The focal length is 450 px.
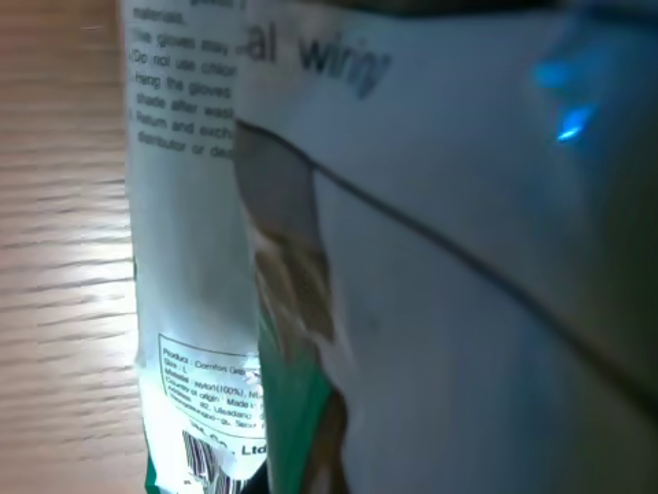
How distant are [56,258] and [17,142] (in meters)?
0.028

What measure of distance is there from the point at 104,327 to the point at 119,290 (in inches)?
0.47

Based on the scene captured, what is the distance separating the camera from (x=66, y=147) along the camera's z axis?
0.321 feet

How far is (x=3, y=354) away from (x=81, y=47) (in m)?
0.080

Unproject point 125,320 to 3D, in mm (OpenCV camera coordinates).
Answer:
(-53, 19, 117)

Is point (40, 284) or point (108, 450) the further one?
point (108, 450)

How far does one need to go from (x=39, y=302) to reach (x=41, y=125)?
0.044 meters

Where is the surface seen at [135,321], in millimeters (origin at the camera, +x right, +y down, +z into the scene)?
(-51, 20, 118)

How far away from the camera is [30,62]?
90 millimetres

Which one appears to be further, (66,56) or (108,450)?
(108,450)

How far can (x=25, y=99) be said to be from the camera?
0.304 ft

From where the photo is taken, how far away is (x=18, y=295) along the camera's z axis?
0.360 feet

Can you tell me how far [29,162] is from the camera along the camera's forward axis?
9.8cm

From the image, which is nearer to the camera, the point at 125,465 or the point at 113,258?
the point at 113,258

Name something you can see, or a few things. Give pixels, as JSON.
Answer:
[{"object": "packet", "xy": [195, 180]}]

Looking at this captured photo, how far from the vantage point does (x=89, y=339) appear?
4.63 inches

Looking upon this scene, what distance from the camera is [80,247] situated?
0.107 metres

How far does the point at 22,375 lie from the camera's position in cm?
11.9
